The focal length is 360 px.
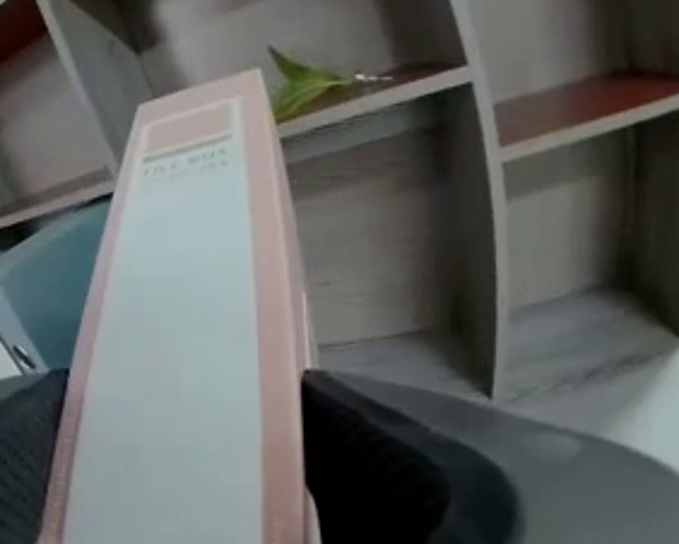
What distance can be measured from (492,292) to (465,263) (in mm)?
77

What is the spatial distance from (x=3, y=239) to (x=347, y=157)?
509 millimetres

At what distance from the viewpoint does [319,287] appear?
0.507 meters

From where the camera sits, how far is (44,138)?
14.26 inches

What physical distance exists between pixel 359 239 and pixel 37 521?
17.04 inches

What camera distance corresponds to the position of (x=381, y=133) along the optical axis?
1.275 ft

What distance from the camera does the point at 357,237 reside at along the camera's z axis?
468 mm

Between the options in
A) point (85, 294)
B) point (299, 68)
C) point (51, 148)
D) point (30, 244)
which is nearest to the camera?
point (30, 244)

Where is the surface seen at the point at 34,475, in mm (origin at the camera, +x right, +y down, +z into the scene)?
(-61, 50, 58)

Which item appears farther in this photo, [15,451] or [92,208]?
[92,208]

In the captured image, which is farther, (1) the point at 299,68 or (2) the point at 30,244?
(1) the point at 299,68

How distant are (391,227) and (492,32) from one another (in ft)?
0.798

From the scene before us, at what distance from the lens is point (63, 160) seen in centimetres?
38.3

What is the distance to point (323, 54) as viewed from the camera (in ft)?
1.146

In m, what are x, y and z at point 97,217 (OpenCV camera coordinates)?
(-0.215, -0.044, 0.276)

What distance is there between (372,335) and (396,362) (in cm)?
5.8

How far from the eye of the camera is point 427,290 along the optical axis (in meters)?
0.513

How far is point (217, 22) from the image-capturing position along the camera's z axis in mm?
319

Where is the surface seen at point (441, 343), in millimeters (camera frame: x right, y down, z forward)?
(136, 94, 519)

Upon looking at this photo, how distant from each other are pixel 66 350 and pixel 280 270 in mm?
266

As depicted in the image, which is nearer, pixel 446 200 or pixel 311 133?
pixel 311 133

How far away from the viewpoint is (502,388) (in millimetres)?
426

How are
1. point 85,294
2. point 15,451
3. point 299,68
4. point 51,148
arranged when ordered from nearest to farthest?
1. point 15,451
2. point 85,294
3. point 299,68
4. point 51,148
